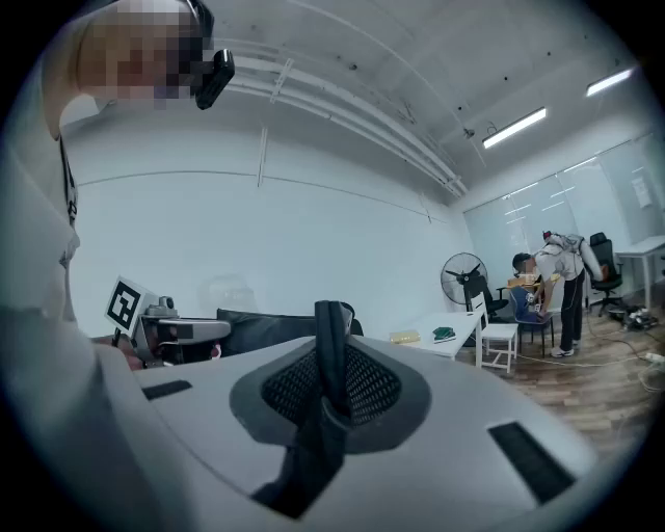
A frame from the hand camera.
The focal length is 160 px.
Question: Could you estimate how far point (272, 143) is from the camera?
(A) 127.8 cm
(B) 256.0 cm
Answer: A

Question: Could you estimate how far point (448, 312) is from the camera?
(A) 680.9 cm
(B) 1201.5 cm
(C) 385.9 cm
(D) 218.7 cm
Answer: D

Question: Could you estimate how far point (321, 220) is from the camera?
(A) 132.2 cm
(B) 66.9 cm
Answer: A

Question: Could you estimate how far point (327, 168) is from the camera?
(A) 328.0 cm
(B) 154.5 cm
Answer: B

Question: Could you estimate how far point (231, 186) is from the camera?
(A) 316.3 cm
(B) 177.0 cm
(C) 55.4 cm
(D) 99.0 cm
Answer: D

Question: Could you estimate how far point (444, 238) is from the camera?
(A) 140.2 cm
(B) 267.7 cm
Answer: B

